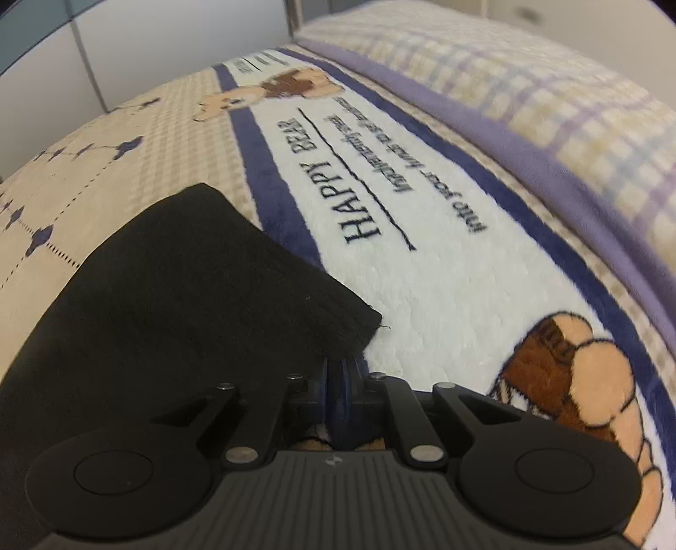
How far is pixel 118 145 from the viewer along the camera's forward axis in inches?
16.34

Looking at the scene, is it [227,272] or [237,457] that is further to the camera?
[227,272]

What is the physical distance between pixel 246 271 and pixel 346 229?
0.078 metres

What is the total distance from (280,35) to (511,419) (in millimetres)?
1472

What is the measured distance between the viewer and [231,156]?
313 millimetres

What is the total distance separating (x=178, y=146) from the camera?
0.357 meters

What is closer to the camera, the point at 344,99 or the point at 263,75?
the point at 344,99

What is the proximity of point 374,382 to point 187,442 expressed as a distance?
6.3cm

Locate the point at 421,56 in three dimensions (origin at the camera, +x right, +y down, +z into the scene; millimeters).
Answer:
(124, -324, 344)

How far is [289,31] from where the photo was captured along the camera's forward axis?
1.005m

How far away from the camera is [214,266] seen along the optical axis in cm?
19.6

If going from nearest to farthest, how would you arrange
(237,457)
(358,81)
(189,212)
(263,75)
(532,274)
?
(237,457) → (532,274) → (189,212) → (358,81) → (263,75)

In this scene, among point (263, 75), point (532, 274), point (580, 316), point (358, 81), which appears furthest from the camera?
point (263, 75)

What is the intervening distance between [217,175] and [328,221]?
14.7 cm

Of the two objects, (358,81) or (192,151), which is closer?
(192,151)

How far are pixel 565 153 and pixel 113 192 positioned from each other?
1.620ft

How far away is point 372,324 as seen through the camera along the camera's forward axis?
169 millimetres

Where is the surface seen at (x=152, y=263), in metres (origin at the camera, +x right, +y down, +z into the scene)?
(-0.127, -0.016, 0.194)

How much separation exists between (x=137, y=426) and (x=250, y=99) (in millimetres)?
503

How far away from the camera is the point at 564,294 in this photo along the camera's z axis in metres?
0.166

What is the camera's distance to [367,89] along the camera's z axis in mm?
406

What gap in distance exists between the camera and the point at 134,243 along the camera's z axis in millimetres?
203

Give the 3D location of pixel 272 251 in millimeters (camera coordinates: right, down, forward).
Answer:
(-41, -23, 204)
